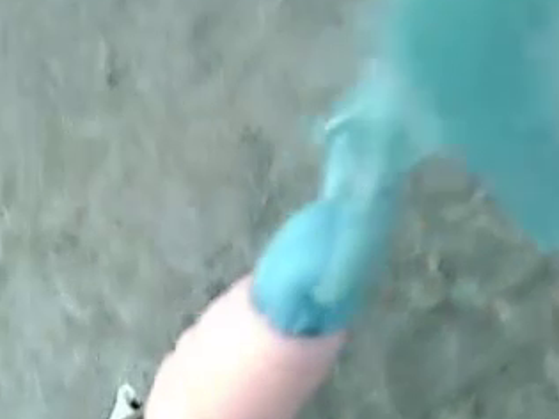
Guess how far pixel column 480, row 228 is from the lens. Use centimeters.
Maybe 18.6 cm.
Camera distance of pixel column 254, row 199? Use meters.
About 0.198 m from the camera.
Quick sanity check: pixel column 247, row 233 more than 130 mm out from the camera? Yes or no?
yes
